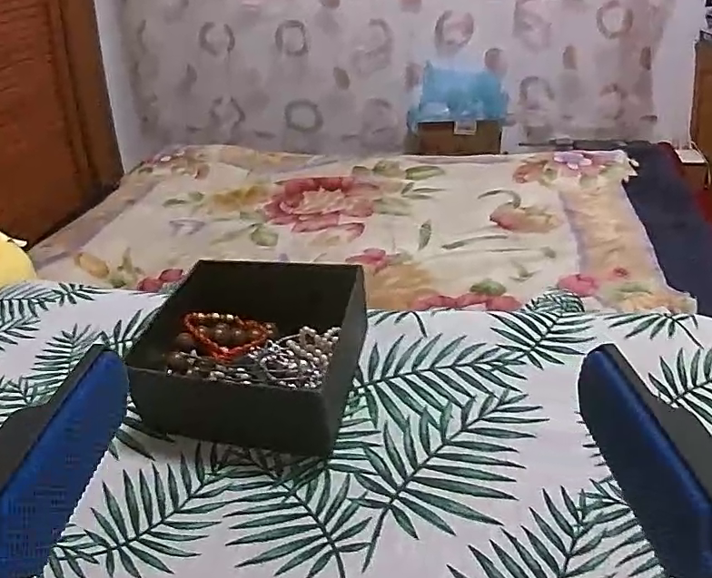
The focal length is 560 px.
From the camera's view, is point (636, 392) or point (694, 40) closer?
point (636, 392)

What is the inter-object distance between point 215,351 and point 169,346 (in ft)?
0.14

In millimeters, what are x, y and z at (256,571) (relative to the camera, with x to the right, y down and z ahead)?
(-49, 146, 258)

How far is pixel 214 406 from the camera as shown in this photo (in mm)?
311

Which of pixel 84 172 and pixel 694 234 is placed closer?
pixel 694 234

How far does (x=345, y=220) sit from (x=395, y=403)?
0.90 metres

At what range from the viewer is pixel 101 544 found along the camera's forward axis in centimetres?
26.7

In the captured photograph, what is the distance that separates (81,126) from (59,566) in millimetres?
1363

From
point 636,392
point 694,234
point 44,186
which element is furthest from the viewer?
point 44,186

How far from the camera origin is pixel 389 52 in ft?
6.61

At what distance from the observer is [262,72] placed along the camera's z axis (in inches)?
83.15

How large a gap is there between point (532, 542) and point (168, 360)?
0.24m

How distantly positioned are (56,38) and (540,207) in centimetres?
126.0

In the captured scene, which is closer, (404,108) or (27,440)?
(27,440)

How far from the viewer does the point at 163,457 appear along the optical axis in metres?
0.32

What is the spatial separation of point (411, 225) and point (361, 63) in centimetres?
114.9

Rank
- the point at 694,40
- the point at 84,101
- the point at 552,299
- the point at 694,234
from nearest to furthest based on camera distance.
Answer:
the point at 552,299 < the point at 694,234 < the point at 84,101 < the point at 694,40

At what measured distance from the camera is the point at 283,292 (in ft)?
1.33

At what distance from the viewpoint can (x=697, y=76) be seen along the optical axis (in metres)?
1.81

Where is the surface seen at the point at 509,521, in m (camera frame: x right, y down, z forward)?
(0.079, 0.125, 0.269)

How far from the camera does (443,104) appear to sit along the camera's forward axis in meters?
2.01

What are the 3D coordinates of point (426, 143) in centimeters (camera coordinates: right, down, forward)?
(25.4, -51.8, 195.3)

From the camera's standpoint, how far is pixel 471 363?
376 mm
